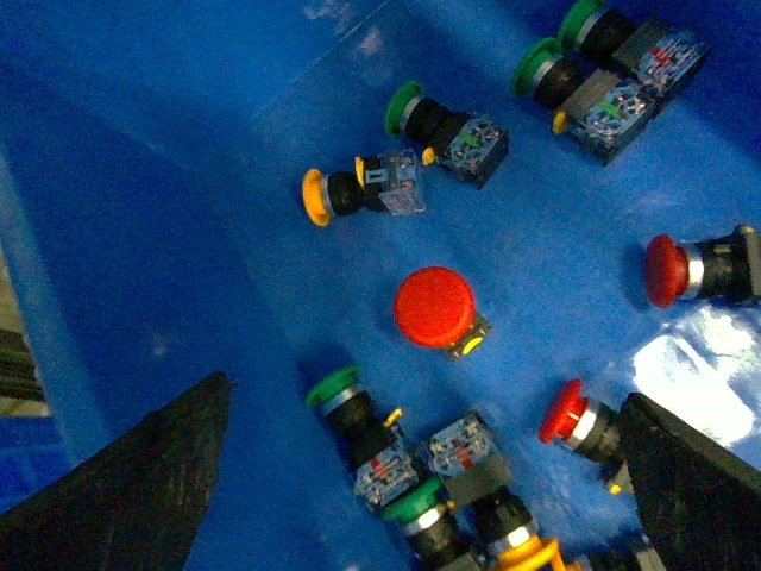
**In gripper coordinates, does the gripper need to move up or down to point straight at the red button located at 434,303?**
You'd move down.

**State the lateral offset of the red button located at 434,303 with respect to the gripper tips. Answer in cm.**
1.5 cm to the right, approximately.

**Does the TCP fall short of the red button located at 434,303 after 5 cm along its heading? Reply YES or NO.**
YES

